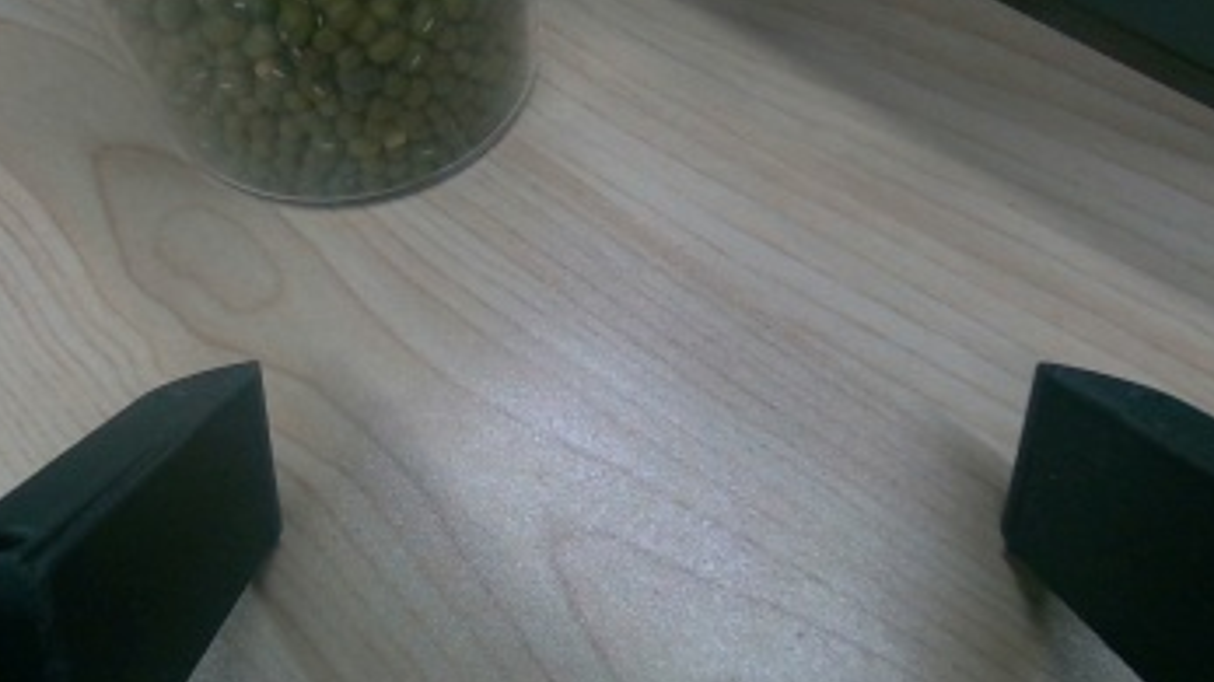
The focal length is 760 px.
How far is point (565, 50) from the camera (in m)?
0.127
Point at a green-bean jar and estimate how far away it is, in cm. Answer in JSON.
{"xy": [323, 33], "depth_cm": 8.9}
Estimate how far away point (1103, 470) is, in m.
0.068
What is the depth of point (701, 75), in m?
0.124
